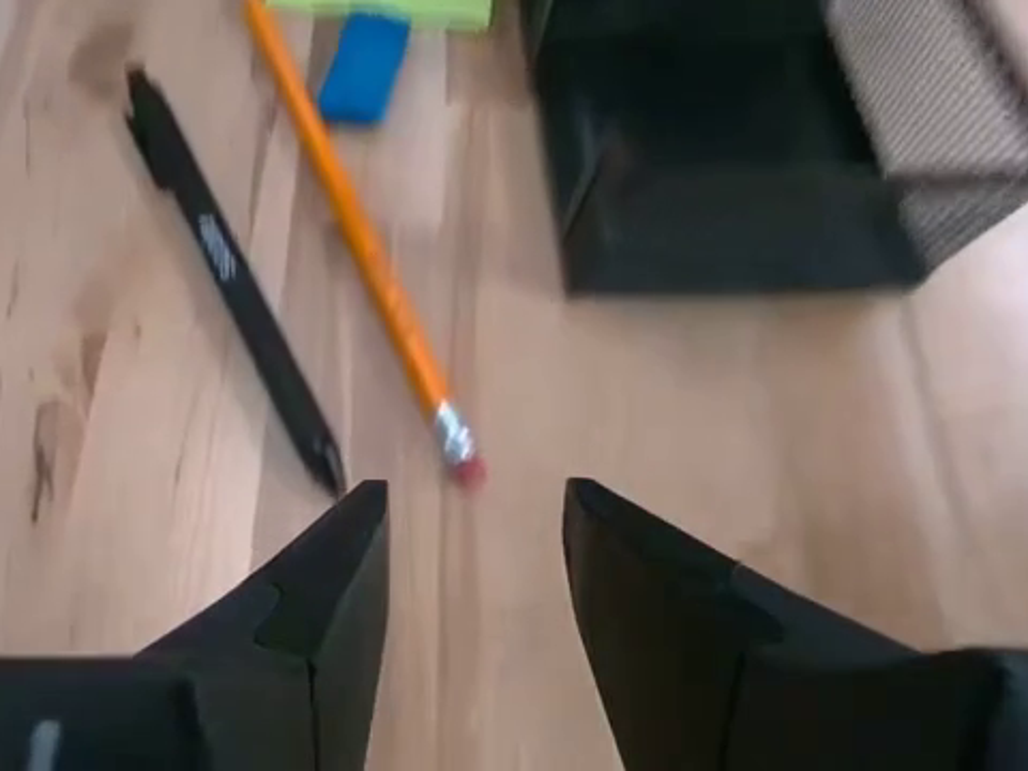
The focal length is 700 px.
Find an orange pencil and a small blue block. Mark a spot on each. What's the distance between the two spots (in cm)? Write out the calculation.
Orange pencil: pixel (356, 228), depth ≈ 19.2 cm
Small blue block: pixel (356, 88), depth ≈ 21.0 cm
Offset across the image ≈ 4.6 cm
Depth offset = 21.0 - 19.2 = 1.8 cm
Straight-line distance = √(offset across the image² + depth offset²) = √(4.6² + 1.8²) = 4.9 cm
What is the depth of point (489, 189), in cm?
20.7
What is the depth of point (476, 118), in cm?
21.7
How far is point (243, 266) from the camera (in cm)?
18.3
